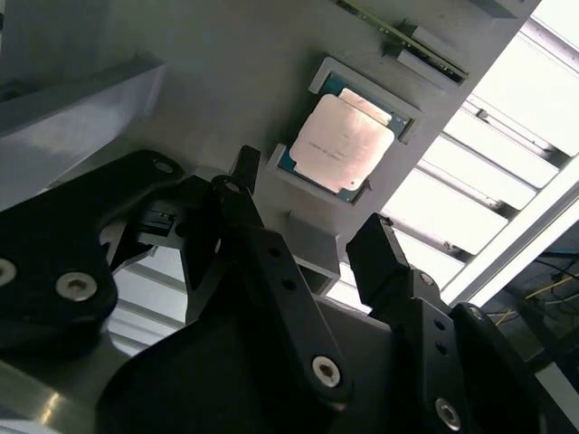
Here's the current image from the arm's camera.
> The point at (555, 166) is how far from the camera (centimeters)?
20.8 centimeters
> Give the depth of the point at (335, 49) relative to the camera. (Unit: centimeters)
17.2 centimeters
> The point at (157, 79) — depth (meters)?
0.179 meters
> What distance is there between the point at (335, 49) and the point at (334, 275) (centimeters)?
11.5 centimeters
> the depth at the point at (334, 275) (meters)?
0.193 meters
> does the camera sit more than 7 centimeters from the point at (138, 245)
yes
